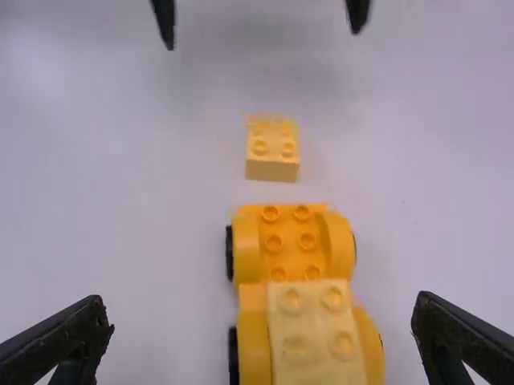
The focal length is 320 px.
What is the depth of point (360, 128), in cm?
23.2
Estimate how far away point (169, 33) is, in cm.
15.5
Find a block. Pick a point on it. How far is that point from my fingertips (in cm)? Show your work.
Where the fingertips would meet: pixel (260, 311), depth ≈ 9.5 cm
Block: pixel (274, 138), depth ≈ 19.1 cm
Ahead = object depth - fingertip depth = 19.1 - 9.5 = 9.6 cm
Right of the fingertips ≈ 0.9 cm
Down from the fingertips ≈ -7.0 cm
Straight-line distance = √(ahead² + right² + down²) = √(9.6² + 0.9² + (-7.0)²) = 11.9 cm
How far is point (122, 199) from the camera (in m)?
0.18
